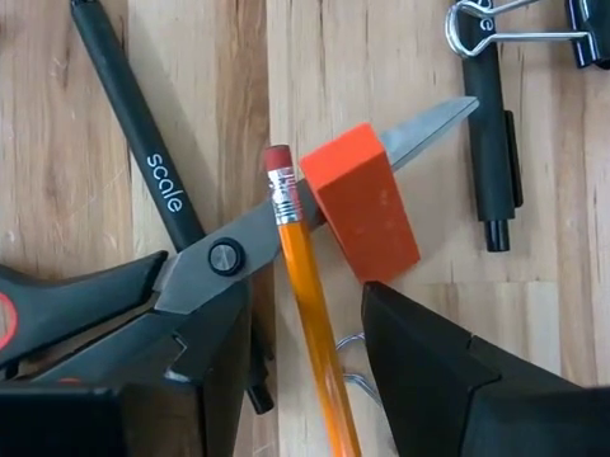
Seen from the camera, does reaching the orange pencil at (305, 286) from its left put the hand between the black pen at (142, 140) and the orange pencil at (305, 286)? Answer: yes
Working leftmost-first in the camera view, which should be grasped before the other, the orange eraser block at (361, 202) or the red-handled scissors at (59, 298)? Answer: the red-handled scissors
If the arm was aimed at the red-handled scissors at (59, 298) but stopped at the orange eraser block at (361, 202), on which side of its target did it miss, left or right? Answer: right
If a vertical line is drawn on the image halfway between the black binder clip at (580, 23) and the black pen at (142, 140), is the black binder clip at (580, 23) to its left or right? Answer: right
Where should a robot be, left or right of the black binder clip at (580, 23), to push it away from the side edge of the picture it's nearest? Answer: right
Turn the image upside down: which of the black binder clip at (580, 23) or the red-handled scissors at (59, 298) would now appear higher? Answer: the red-handled scissors
